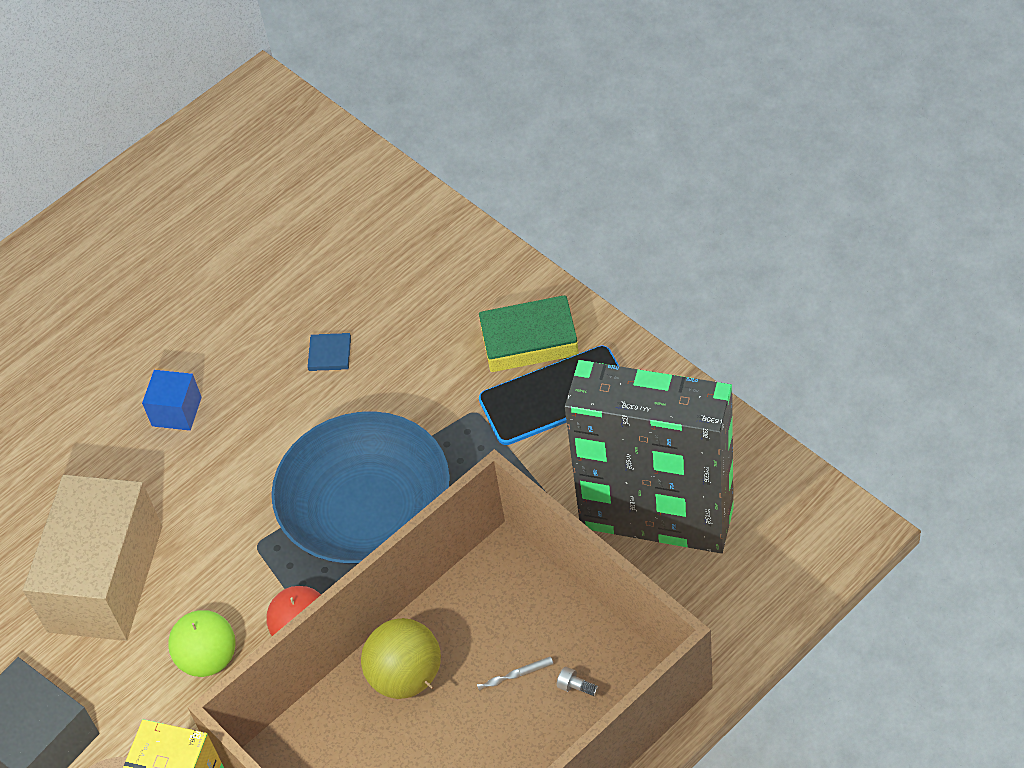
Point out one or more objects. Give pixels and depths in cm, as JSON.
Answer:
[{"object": "cube", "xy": [172, 400], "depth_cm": 223.0}]

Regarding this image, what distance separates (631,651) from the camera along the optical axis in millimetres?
2045

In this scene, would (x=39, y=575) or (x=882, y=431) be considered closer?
(x=39, y=575)

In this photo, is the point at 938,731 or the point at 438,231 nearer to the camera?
the point at 438,231

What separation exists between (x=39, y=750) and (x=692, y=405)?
0.717 meters

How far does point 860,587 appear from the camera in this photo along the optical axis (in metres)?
2.068

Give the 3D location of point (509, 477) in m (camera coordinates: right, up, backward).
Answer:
(-0.003, -0.094, -2.050)

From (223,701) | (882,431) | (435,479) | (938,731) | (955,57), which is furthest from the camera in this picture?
(955,57)

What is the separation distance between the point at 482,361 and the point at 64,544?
0.505 meters

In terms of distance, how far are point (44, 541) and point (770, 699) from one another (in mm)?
1169

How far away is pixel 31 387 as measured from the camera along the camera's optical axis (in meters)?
2.317

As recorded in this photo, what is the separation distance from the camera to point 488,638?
6.788 ft

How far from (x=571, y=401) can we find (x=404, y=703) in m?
0.353

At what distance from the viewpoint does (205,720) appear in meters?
1.914

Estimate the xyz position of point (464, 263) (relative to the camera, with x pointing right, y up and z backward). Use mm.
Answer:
(-55, 140, -2363)

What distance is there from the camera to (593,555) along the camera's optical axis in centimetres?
200.6

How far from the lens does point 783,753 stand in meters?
2.799

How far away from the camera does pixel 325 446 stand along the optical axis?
219.9 centimetres
